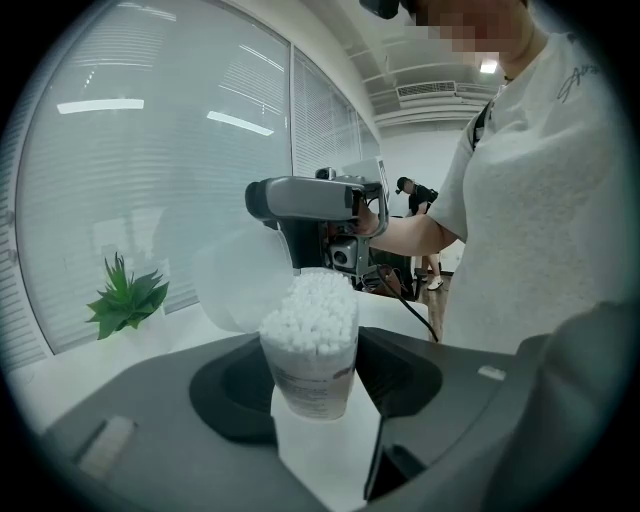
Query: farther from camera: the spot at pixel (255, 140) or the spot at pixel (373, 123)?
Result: That would be the spot at pixel (373, 123).
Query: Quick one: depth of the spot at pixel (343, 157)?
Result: 45.4 inches from the camera.
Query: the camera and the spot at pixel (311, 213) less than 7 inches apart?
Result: Yes
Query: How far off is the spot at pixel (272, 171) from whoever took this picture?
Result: It's about 24.1 inches away.
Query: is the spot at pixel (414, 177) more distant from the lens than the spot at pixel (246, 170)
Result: Yes
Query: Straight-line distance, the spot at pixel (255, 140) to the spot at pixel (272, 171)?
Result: I'd say 6.1 inches.
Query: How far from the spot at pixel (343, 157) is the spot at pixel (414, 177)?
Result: roughly 68.3 inches
